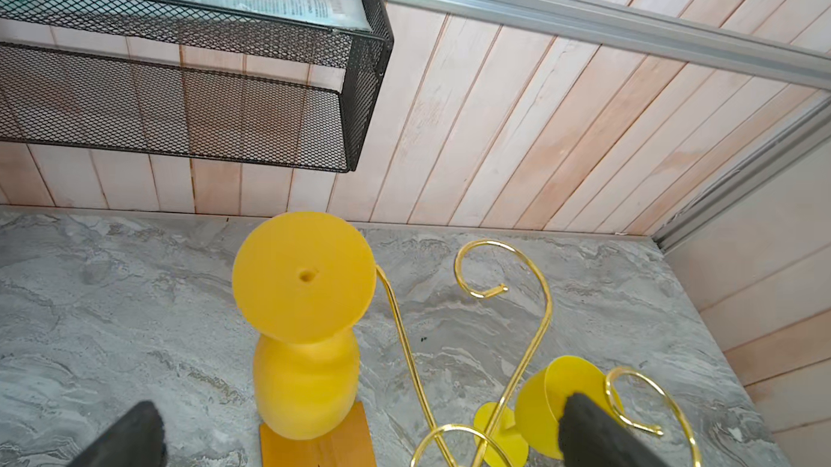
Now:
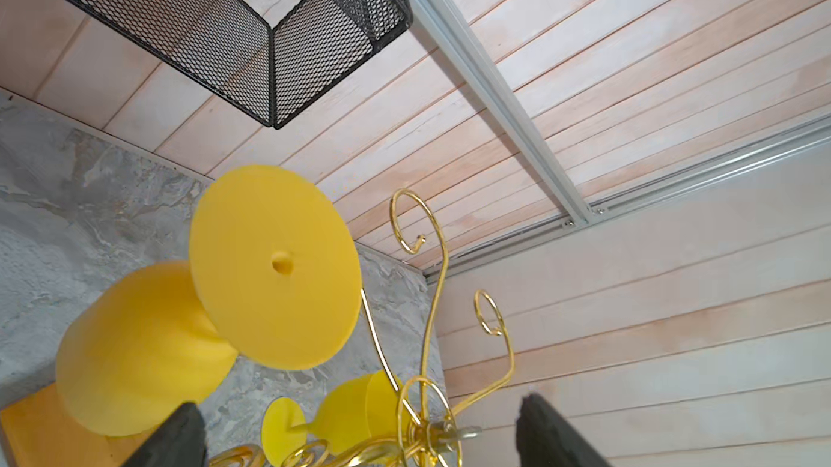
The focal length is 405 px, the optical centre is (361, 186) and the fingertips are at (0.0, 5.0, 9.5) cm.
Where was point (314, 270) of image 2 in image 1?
[329, 273]
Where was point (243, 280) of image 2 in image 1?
[277, 295]
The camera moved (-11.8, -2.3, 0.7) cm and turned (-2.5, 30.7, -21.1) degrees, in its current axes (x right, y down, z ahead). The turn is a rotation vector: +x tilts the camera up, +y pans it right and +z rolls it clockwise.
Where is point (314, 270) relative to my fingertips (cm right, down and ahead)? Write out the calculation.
In image 1: (329, 273)
Lens distortion: small
With the camera's turn undone = (329, 273) rotated by (2.5, -30.7, 21.1) degrees = (46, 205)
Shift in x = 46 − 314 = -268 px
Pixels from centre = 46 − 361 = -315 px
Depth = (focal length × move right − pixels from centre × move ahead) / shift = (405 × (-11.8) − (-315) × 0.7) / (-268) = (-4779 − (-220.5)) / (-268) = -4558.5 / (-268) = 17.0 cm
Right of the camera ≈ -2.0 cm
Down from the camera ≈ 3.3 cm
Offset = (right, down, depth) − fingertips = (-2.0, 3.3, 17.0) − (0.0, 5.0, 9.5) = (-2.0, -1.7, 7.5) cm
Between the fingers? no
